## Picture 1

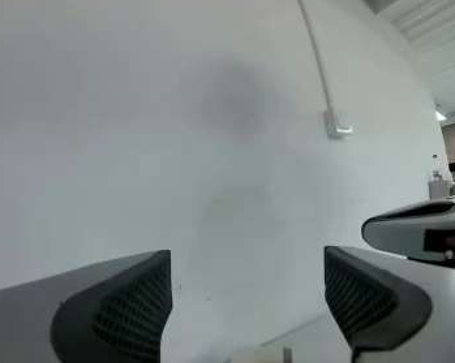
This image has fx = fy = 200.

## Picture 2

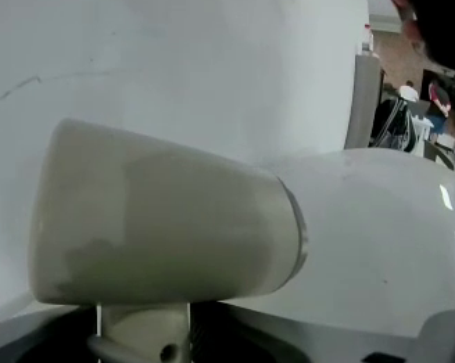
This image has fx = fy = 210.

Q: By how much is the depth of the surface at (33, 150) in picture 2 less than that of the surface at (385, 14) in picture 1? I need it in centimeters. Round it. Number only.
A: 80
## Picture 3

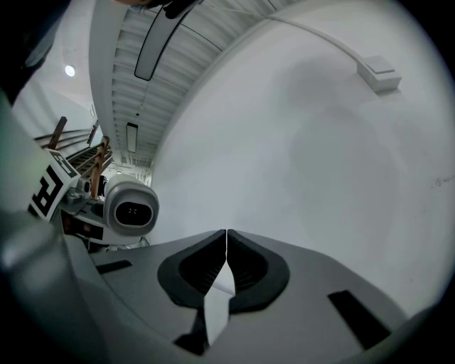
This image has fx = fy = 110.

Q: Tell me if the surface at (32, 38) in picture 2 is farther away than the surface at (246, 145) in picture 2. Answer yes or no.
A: No
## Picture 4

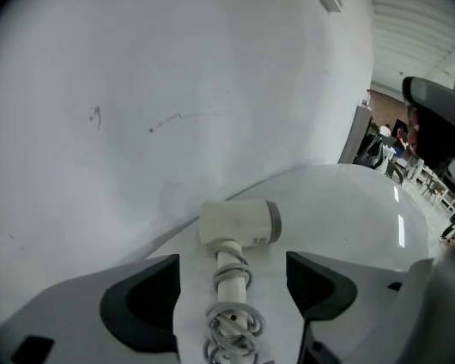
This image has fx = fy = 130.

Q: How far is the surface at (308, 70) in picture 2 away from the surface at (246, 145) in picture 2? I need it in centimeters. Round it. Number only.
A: 30
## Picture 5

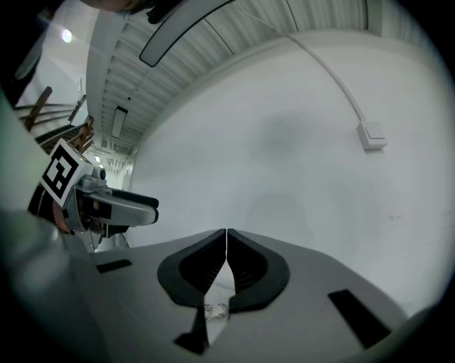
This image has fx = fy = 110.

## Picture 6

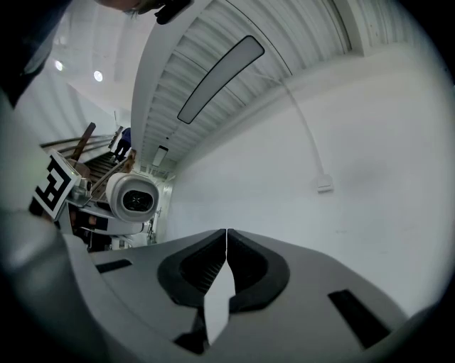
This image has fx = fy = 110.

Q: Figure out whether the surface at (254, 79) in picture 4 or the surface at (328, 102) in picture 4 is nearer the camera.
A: surface at (254, 79) in picture 4
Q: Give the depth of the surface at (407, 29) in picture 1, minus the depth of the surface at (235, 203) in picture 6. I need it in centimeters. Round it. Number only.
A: 17
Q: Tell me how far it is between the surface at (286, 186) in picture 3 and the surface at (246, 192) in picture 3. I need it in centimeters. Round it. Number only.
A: 12
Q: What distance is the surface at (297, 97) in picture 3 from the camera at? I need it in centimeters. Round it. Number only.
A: 22
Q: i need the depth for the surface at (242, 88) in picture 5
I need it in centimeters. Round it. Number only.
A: 52
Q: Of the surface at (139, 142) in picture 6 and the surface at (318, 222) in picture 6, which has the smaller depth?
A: surface at (318, 222) in picture 6
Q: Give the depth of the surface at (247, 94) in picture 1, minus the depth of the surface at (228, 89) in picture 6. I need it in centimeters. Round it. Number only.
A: -64
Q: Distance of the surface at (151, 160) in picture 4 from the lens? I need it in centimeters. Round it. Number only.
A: 16
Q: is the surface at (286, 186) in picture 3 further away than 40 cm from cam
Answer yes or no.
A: No
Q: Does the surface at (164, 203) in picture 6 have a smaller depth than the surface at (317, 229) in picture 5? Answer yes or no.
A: No
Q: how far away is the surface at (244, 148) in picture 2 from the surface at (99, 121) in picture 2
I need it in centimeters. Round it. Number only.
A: 26
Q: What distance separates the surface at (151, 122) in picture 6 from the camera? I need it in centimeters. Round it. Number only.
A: 163
